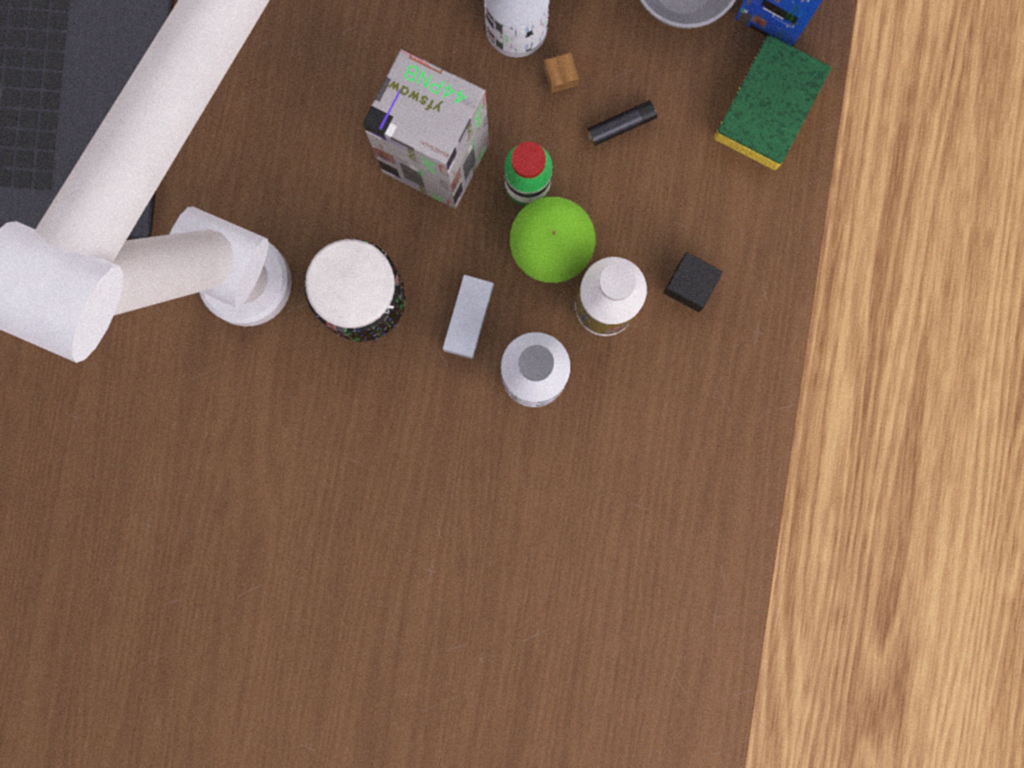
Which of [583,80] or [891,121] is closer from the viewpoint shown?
[583,80]

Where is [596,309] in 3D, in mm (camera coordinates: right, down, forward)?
(72, -63, 1315)

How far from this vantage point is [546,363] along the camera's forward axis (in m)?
1.301

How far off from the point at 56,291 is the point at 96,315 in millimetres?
35

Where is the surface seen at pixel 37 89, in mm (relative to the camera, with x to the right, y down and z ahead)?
(-445, -276, 1450)

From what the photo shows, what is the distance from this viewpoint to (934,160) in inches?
95.02

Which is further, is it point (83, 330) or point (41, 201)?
point (41, 201)

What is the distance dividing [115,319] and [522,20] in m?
0.469

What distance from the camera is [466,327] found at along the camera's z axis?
142.4cm

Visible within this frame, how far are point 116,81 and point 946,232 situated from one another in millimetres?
1418

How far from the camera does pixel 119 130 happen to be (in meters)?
0.942

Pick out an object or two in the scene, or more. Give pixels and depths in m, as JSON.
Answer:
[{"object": "sponge", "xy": [772, 102], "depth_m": 1.427}, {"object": "block", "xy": [561, 72], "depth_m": 1.436}]

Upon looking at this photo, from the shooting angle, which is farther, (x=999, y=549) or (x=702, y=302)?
(x=999, y=549)

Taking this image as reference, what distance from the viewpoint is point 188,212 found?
1.271 meters

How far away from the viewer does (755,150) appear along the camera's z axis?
142.5 cm

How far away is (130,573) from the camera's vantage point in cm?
143.2

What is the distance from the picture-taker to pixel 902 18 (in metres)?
2.428

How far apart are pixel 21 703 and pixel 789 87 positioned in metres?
0.907
